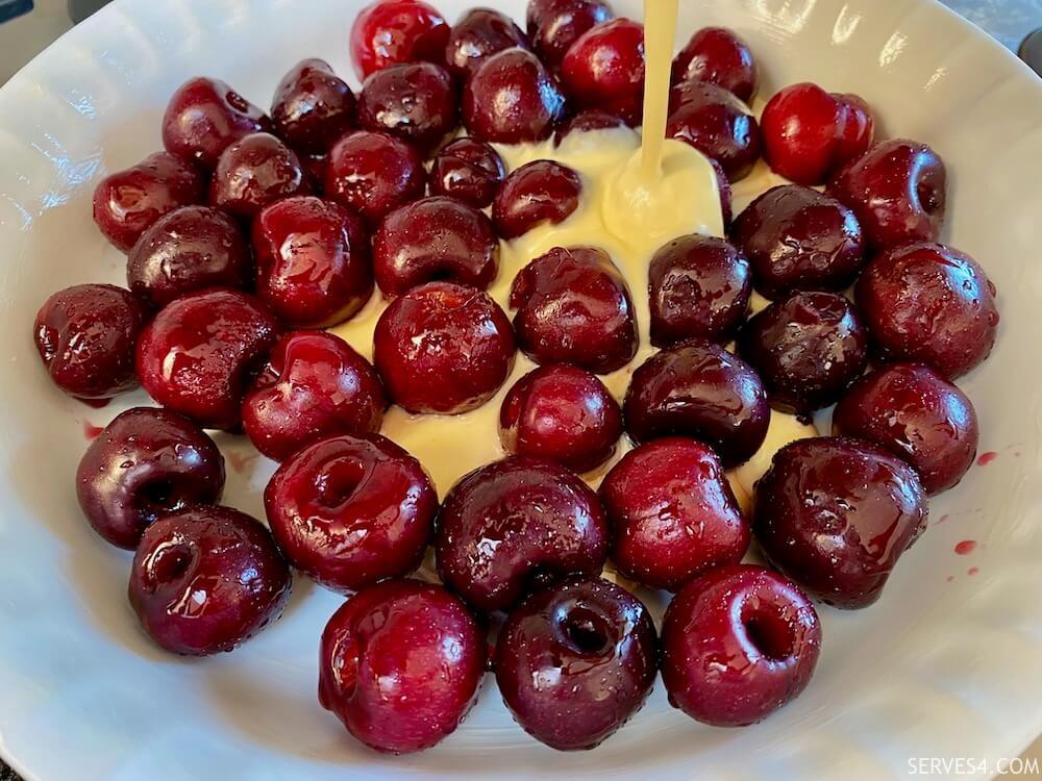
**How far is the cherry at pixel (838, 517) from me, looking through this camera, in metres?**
Estimated at 0.201 metres.

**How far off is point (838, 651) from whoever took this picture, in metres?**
Depth: 0.206 metres.

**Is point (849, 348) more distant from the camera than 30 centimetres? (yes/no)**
no

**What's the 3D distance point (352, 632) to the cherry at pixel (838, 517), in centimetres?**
The distance is about 7.2 centimetres.

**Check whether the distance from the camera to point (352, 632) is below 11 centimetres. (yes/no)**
no

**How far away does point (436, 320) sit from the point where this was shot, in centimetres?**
That's 21.9 centimetres.

